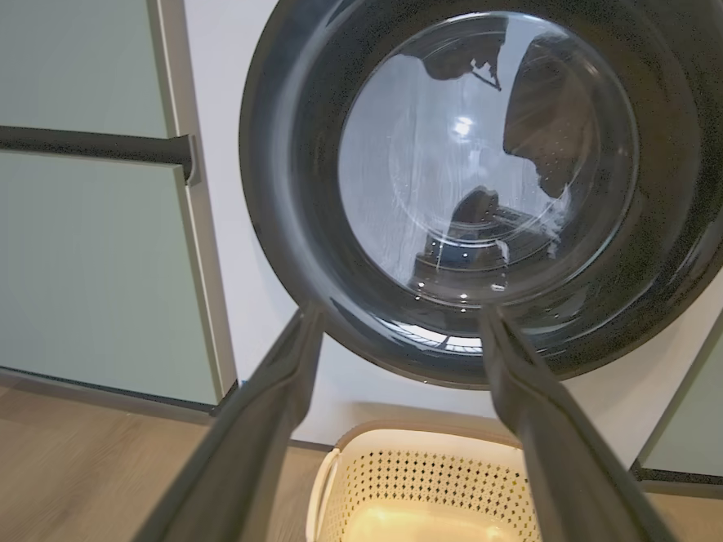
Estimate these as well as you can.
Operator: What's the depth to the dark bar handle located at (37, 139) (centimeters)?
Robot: About 49.5 cm.
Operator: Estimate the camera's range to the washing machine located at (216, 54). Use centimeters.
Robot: About 38.7 cm.
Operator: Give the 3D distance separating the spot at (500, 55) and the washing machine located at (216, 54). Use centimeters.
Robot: About 26.8 cm.
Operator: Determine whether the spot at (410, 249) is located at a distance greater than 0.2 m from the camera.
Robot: Yes.
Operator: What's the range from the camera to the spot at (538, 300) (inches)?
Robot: About 16.9 in.
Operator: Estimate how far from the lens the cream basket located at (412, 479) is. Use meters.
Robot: About 0.569 m.
